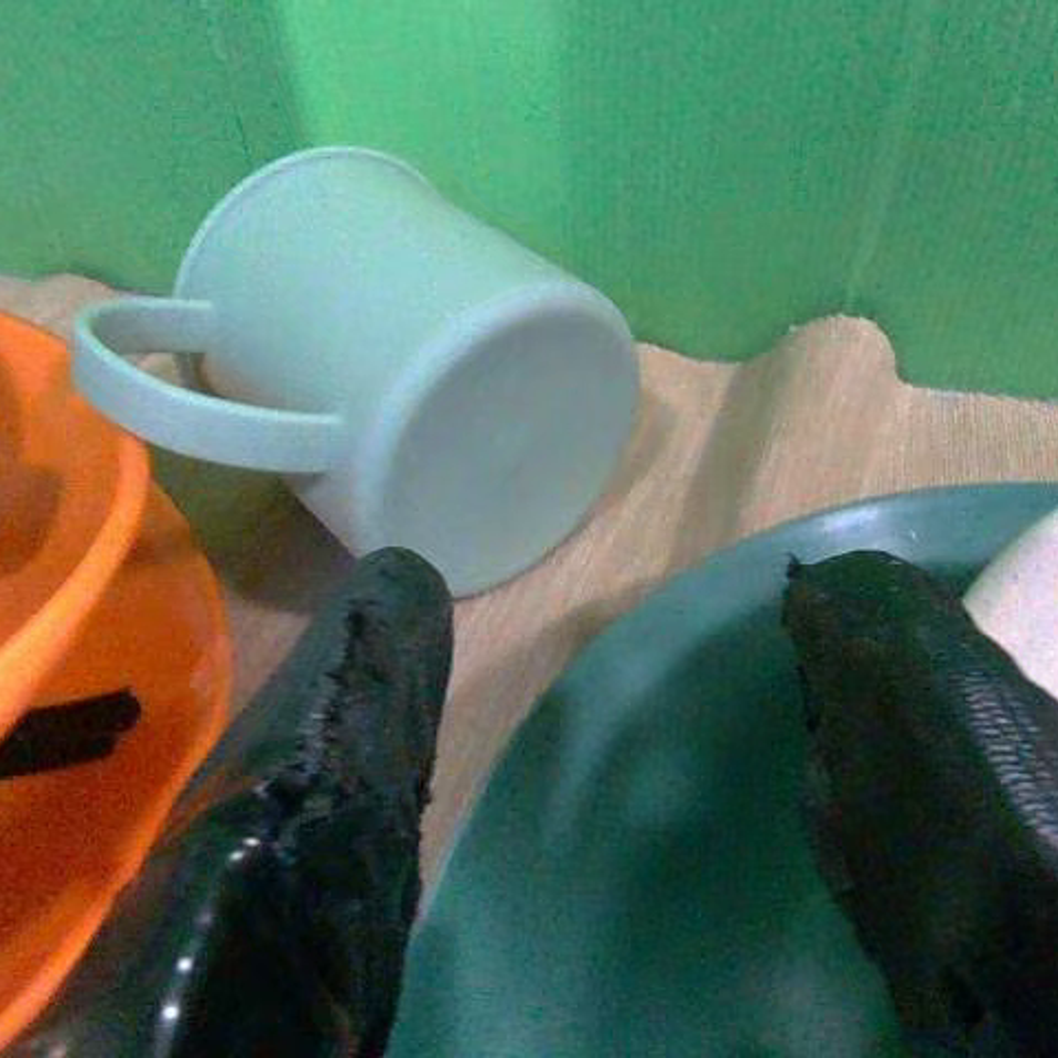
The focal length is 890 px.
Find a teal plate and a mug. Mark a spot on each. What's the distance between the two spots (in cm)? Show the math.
Teal plate: at (631, 904), depth ≈ 13.2 cm
Mug: at (435, 384), depth ≈ 15.1 cm
Difference across the image ≈ 8.6 cm
Depth difference = 15.1 − 13.2 = 1.9 cm
Straight-line distance = √(difference across the image² + depth difference²) = √(8.6² + 1.9²) = 8.8 cm
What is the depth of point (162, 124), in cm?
25.4
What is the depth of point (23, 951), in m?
0.125
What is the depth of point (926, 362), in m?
0.231
